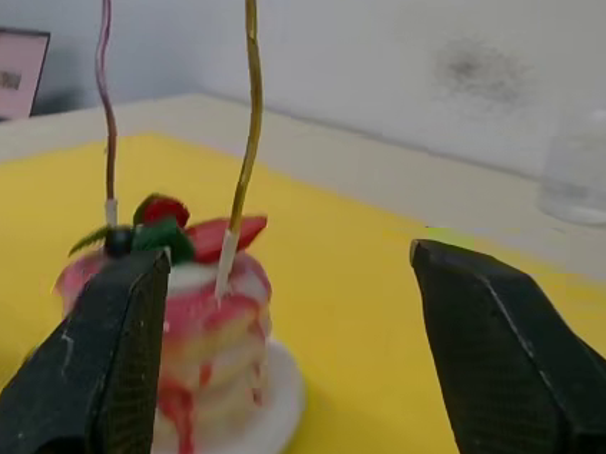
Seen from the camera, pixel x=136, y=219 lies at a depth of 21.6 centimetres.
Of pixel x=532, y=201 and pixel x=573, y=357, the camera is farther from pixel x=532, y=201.
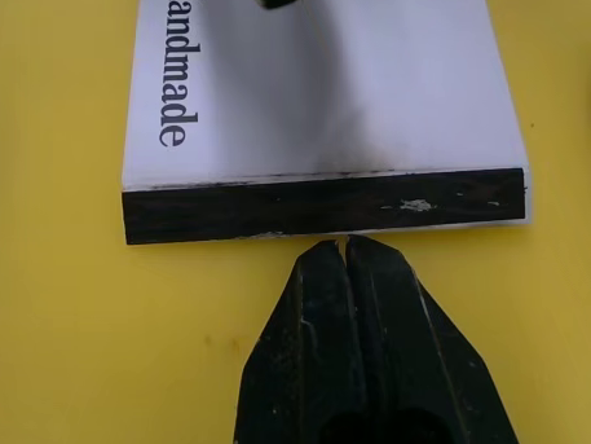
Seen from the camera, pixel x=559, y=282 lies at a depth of 10.1 centimetres.
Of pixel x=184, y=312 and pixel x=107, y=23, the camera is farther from pixel x=107, y=23.
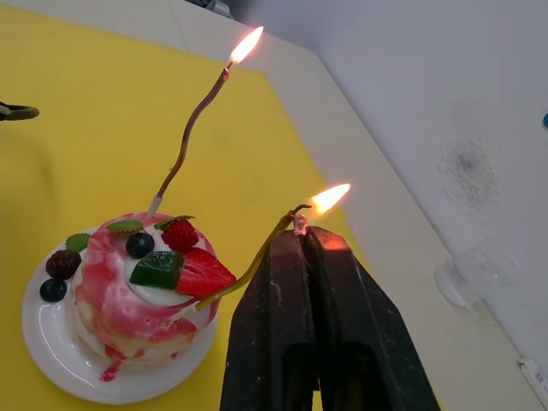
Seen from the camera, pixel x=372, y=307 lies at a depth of 6.5 centimetres.
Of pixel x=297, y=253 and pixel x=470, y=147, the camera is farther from pixel x=470, y=147.
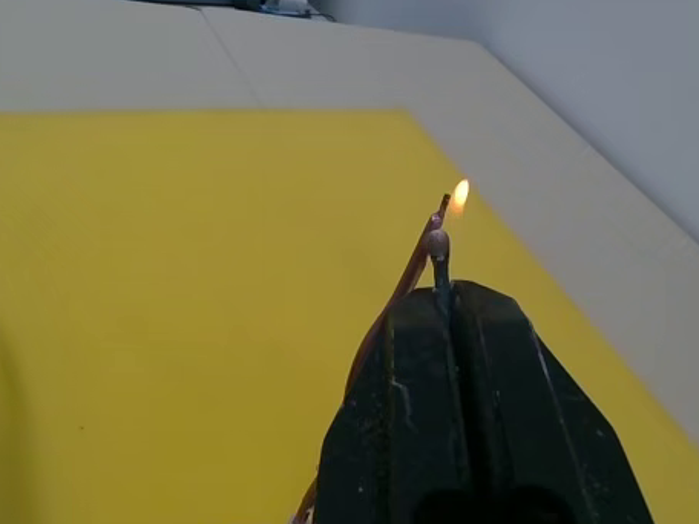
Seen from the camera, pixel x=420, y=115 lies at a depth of 57.4 centimetres.
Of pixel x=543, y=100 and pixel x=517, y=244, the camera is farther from pixel x=543, y=100.
